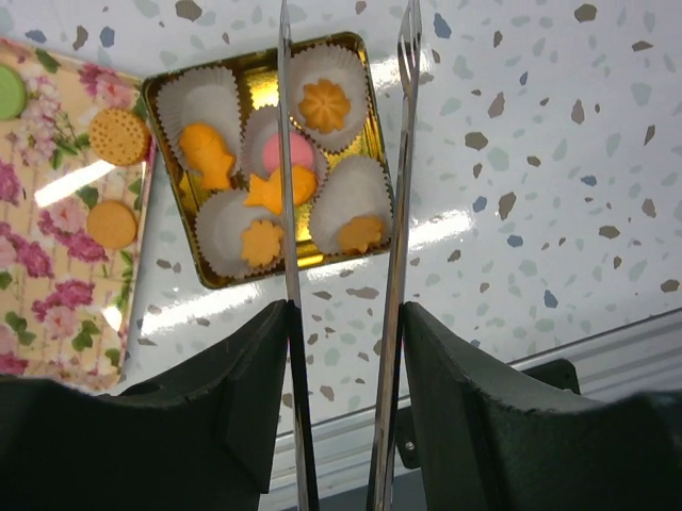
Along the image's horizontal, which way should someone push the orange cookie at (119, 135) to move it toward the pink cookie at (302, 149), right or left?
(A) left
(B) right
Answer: B
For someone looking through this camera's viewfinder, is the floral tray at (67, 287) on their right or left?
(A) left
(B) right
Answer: A
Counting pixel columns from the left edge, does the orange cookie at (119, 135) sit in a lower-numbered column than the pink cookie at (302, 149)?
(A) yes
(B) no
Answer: A
